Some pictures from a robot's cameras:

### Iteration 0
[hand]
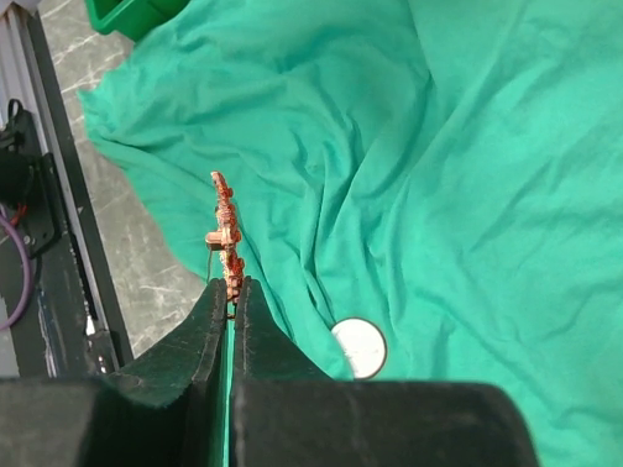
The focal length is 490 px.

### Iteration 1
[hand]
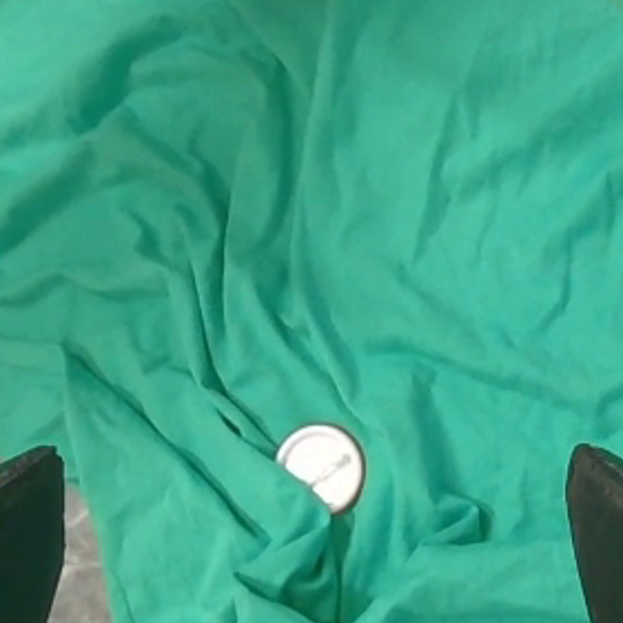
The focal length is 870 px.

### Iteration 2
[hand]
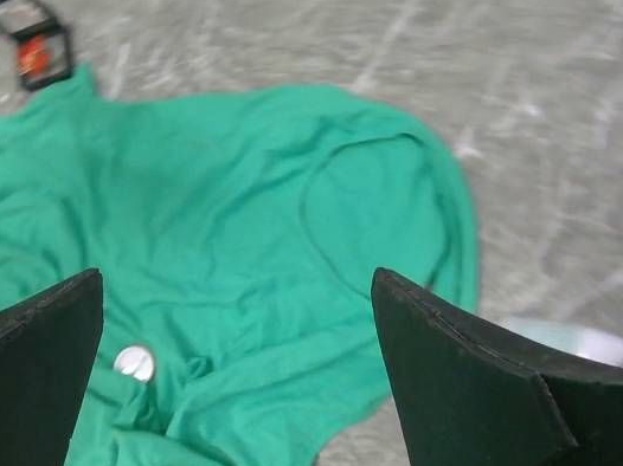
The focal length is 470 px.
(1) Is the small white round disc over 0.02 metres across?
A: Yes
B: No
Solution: A
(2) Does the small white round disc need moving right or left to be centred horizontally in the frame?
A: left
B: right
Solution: B
